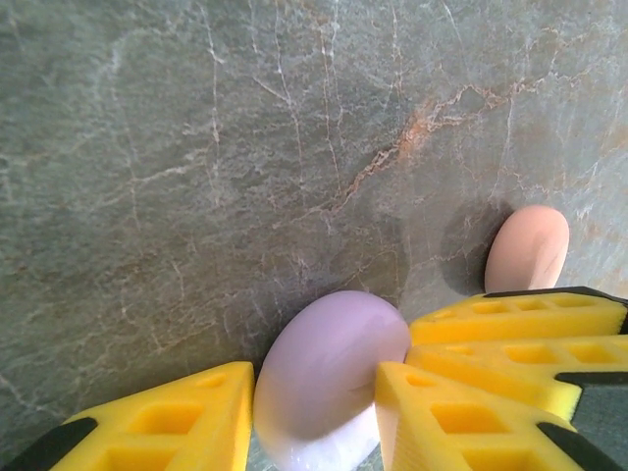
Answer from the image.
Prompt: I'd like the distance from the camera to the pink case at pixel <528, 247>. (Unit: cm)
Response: 15.1 centimeters

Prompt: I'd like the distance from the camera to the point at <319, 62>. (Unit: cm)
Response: 8.4 centimeters

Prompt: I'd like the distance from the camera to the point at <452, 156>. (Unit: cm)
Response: 12.9 centimeters

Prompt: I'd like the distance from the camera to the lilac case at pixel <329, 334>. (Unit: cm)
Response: 8.7 centimeters

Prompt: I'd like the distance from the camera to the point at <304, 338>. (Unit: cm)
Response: 8.6 centimeters

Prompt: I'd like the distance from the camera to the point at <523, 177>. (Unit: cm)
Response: 17.2 centimeters

